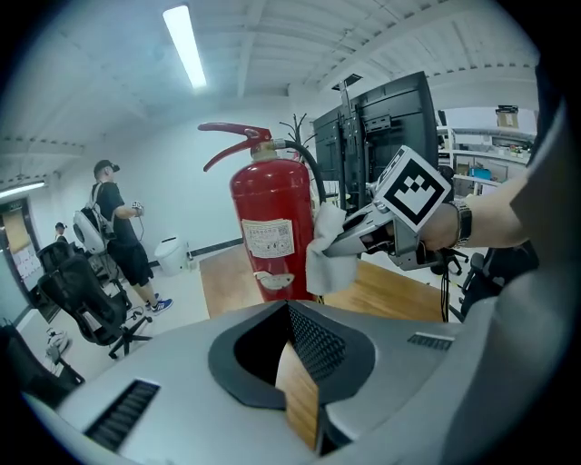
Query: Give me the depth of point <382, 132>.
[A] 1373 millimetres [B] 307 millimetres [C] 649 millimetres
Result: [C] 649 millimetres
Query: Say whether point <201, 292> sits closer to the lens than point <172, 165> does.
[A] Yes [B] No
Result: [A] Yes
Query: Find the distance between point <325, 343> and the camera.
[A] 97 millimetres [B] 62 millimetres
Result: [B] 62 millimetres
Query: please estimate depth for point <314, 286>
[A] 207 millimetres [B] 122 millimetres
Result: [A] 207 millimetres
